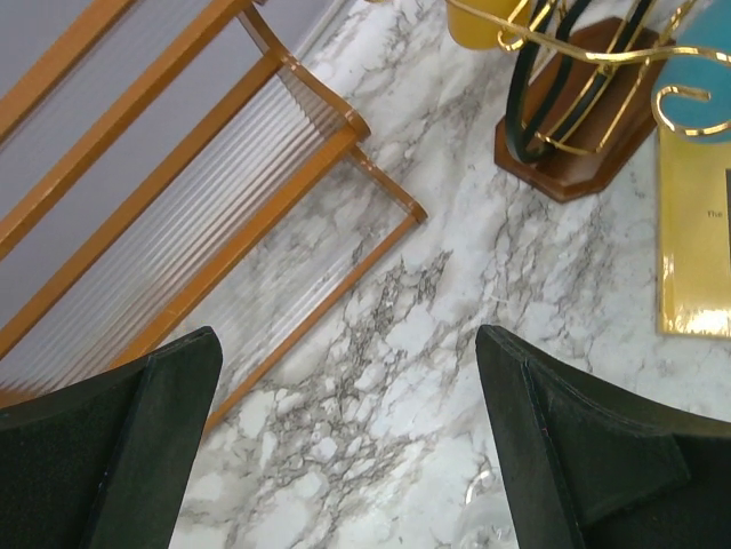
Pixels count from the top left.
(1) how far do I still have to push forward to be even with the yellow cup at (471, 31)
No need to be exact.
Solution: The approach depth from the fingertips to the yellow cup at (471, 31) is about 363 mm.
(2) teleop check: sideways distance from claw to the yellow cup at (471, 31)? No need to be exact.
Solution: In the left-right direction, the yellow cup at (471, 31) is displaced from the claw by 105 mm right.
